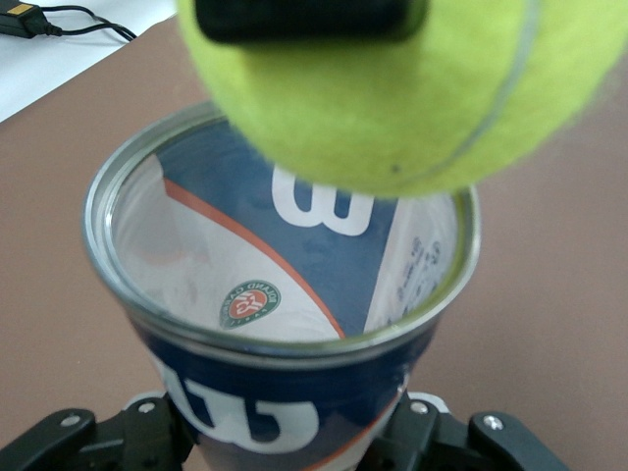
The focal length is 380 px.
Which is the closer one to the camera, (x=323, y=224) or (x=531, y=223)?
(x=323, y=224)

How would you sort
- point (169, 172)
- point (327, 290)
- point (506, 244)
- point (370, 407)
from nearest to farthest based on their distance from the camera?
point (370, 407)
point (169, 172)
point (327, 290)
point (506, 244)

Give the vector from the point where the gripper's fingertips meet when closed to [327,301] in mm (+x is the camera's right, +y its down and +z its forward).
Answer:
(15, -35, 3)

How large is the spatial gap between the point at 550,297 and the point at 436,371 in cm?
11.5

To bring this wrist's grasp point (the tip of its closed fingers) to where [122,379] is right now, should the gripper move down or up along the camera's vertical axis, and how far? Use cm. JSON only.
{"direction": "down", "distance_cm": 3.0}

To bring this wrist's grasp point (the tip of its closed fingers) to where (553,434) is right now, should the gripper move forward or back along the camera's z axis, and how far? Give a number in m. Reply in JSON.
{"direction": "forward", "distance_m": 0.070}

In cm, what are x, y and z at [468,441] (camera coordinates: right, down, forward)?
(4.2, 5.6, 10.5)

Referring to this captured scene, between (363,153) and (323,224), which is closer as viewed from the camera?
(363,153)

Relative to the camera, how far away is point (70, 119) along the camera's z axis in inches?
16.52

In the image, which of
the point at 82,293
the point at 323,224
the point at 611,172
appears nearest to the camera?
the point at 323,224

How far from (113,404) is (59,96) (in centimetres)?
38.6

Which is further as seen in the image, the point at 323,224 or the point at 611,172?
the point at 611,172

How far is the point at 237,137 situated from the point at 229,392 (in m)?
0.081

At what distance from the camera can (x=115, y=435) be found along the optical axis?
0.349 ft

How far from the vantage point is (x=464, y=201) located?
96mm

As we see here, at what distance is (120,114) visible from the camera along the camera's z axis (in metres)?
0.425

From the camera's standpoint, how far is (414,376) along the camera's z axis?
9.99 inches

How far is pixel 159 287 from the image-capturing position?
0.127m

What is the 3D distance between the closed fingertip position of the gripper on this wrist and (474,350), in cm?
15.9

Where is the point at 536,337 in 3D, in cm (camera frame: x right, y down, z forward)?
(15.8, 7.0, 27.2)

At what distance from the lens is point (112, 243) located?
8.7 cm

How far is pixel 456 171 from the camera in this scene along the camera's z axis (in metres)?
0.069

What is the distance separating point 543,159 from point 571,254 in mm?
121

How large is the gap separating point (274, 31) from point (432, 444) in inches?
3.96

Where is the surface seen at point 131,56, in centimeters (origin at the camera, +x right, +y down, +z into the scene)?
(-24.8, -24.5, 50.5)

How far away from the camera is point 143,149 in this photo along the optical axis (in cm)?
10.9

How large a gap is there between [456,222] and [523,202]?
0.304 m
